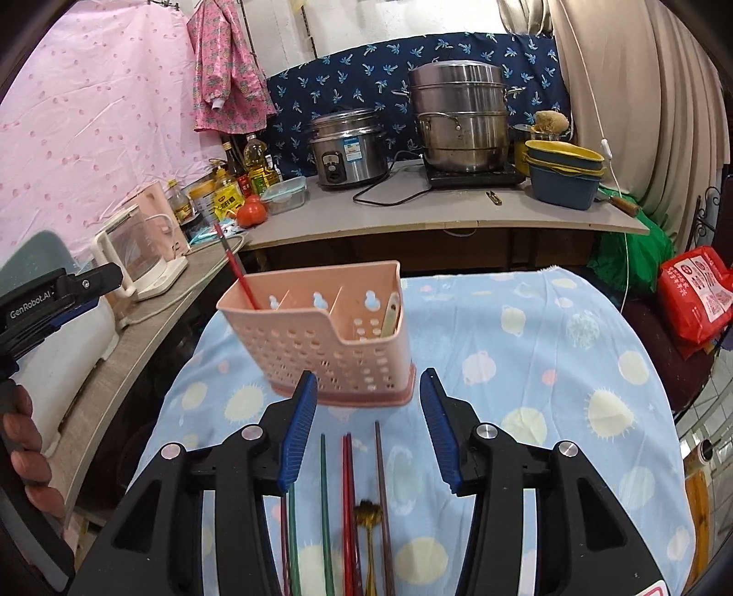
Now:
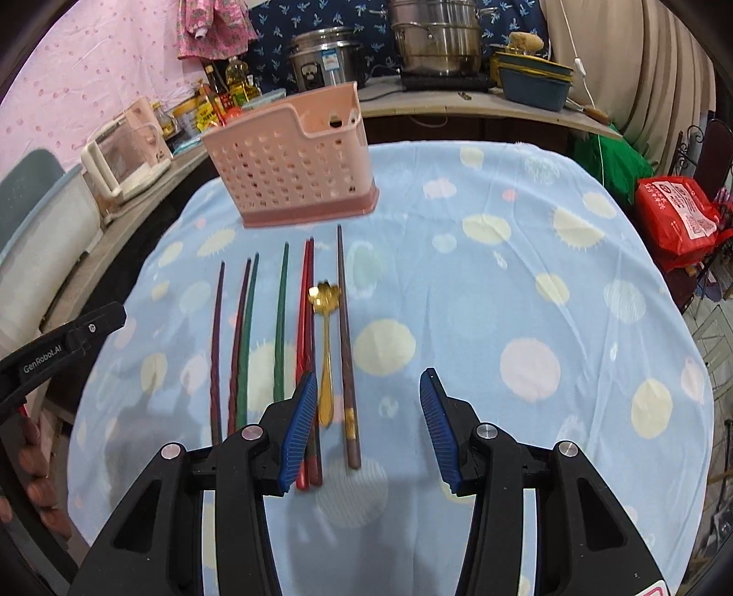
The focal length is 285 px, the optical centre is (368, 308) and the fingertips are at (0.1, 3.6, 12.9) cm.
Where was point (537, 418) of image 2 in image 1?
out of view
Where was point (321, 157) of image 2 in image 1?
[359, 360]
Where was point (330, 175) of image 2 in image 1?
[368, 374]
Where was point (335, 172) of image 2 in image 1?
[373, 372]
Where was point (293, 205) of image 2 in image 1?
[328, 391]
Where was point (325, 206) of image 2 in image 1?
[361, 396]
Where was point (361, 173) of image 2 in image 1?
[400, 370]
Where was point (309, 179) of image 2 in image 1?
[344, 374]
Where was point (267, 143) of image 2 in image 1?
[297, 339]
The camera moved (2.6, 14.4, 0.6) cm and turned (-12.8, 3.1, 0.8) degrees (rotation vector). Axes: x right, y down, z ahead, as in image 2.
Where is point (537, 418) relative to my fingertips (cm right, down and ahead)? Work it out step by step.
Same point in image 1: out of view, so can't triangulate
Depth ≈ 15.0 cm
Right of the camera ≈ 10.9 cm
Down from the camera ≈ 7.1 cm
Offset = (right, down, depth) - fingertips = (10.9, 7.1, 15.0) - (0.1, 3.6, 12.9) = (10.8, 3.5, 2.1) cm
Is that point where the fingertips would close? no
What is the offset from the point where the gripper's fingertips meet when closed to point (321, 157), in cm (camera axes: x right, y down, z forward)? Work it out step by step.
Same point in image 1: (359, 360)
Lens distortion: too large to triangulate
Depth ≈ 26.0 cm
Right of the camera ≈ -4.8 cm
Down from the camera ≈ -15.5 cm
Offset = (right, down, depth) - fingertips = (-4.8, -15.5, 26.0) - (0.1, 3.6, 12.9) = (-4.9, -19.1, 13.1) cm
Is that point where the fingertips would close? no
